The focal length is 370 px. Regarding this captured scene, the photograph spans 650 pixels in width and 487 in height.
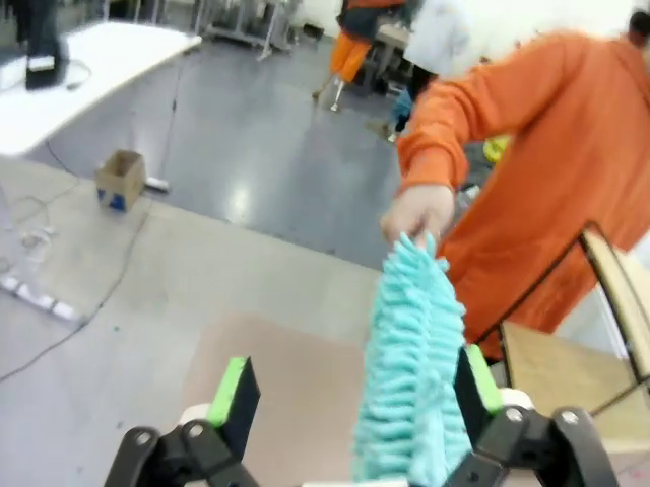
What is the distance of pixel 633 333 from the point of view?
0.841 feet

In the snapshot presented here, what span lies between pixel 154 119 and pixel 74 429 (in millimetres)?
2339

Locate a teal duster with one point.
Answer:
(411,374)

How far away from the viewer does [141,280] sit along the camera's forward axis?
5.062 ft

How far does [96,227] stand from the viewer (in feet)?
5.42

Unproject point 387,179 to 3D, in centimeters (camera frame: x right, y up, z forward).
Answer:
(51.0, 57.5, 296.9)

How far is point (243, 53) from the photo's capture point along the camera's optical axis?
4219 millimetres

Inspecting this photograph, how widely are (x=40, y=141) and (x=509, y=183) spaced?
1061 millimetres

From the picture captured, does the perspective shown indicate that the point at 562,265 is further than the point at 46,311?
No

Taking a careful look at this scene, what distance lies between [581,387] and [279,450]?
0.45 meters

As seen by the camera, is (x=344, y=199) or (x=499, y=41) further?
(x=499, y=41)

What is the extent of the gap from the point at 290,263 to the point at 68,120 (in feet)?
4.35

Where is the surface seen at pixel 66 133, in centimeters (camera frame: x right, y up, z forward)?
(-187.1, 83.5, 210.3)

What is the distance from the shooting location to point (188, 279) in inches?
64.78

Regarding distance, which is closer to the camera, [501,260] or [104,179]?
[501,260]

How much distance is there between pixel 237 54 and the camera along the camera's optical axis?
13.630ft

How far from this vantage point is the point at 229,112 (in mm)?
2961

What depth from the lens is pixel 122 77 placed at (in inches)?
39.74
